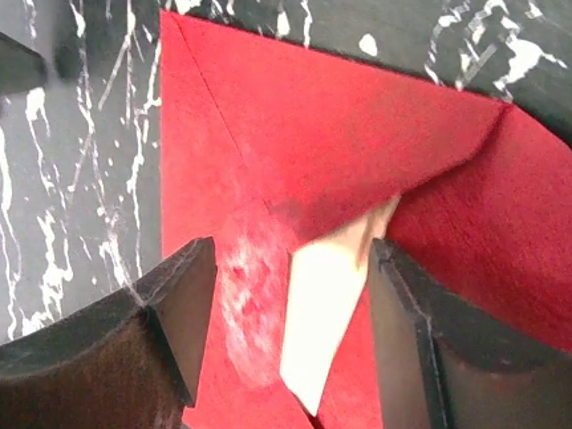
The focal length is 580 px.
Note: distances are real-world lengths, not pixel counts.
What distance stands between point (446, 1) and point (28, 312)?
30.1 centimetres

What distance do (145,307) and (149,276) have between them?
0.02m

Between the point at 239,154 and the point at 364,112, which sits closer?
the point at 364,112

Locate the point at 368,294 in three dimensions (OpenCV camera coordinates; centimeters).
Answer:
(2.3, 2.2, 15.7)

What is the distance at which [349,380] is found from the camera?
0.576 feet

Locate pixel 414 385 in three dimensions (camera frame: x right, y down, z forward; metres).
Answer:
(0.019, 0.025, 0.084)

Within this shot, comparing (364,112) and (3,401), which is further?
(364,112)

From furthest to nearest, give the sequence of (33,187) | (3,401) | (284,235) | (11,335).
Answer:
(11,335) > (33,187) > (284,235) > (3,401)

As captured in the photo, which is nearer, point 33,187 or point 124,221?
point 124,221

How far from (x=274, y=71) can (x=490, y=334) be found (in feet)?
0.32

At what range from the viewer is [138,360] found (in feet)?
0.29

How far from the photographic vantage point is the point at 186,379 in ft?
0.39

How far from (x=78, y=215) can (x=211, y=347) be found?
9.2 centimetres

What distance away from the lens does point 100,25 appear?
0.20 metres

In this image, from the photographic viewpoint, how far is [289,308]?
17.9 cm

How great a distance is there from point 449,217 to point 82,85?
0.504 feet

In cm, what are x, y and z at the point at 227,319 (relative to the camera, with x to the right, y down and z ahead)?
(-2.0, 3.6, 20.1)

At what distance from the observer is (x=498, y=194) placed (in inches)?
4.86

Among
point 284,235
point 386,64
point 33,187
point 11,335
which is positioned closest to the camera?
point 386,64

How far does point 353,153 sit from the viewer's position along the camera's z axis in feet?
0.47

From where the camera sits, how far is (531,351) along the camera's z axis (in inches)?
2.90

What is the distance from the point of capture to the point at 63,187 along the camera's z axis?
260 mm

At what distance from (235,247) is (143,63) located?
0.07 metres
